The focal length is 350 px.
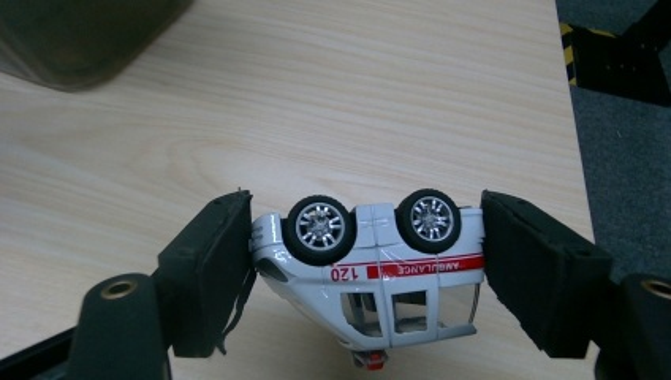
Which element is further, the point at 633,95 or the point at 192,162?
the point at 633,95

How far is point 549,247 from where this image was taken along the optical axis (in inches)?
2.66

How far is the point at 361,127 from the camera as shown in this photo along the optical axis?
0.20 m

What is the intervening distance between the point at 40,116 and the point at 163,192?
0.09 metres

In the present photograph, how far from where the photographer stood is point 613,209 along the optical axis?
968 millimetres

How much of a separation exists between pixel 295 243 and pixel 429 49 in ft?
0.67

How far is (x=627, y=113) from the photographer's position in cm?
115.3

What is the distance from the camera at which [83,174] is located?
17.4 centimetres

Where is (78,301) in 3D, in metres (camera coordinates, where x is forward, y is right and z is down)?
(0.146, -0.109, 0.048)

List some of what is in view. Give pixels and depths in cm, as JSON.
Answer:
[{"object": "white toy ambulance", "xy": [372, 274], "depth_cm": 8.3}, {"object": "tabletop", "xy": [355, 102], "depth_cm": 20.9}]

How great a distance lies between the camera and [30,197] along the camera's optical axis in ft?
0.54

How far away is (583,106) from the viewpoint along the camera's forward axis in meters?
1.16

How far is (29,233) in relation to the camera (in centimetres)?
15.8

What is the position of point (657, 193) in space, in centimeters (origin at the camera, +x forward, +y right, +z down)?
(100.5, 94.9, 1.3)

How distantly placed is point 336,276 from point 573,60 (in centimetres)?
153.2

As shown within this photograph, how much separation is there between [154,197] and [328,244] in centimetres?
12.5

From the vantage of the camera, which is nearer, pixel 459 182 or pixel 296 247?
pixel 296 247

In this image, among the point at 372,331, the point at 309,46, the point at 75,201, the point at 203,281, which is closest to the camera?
the point at 203,281
